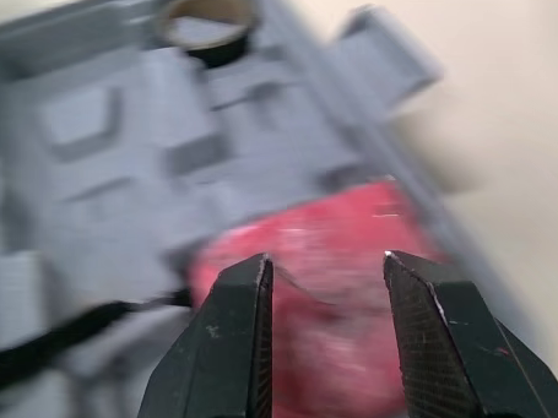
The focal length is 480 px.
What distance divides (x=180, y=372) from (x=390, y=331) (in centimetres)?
5.2

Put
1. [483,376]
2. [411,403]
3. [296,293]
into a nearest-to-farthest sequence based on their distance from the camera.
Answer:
[483,376], [411,403], [296,293]

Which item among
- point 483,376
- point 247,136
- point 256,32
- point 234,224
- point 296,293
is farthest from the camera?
point 256,32

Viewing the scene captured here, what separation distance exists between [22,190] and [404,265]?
128mm

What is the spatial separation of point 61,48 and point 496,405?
0.207m

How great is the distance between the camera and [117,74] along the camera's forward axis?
7.43 inches

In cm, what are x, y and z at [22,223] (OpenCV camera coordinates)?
(-7.9, 0.5, 14.7)

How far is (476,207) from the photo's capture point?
0.455 feet

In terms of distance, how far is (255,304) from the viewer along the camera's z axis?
0.074 m

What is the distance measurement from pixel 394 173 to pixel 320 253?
0.121 feet

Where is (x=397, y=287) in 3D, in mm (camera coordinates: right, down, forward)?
(24, 16, 95)

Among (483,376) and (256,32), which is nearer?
(483,376)

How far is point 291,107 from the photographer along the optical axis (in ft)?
0.537

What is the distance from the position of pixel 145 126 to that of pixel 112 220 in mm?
39

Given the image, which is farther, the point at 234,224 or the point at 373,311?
the point at 234,224

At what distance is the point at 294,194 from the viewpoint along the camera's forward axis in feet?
0.462

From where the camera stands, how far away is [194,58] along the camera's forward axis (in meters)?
0.184

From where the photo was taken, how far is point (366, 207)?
12.1 cm

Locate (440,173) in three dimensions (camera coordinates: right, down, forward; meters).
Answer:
(0.050, -0.011, 0.148)

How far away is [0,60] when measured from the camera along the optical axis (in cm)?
19.6

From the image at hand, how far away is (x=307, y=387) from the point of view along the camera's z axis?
0.314 ft

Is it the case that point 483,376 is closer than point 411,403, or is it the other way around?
point 483,376

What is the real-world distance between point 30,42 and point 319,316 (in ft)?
0.565
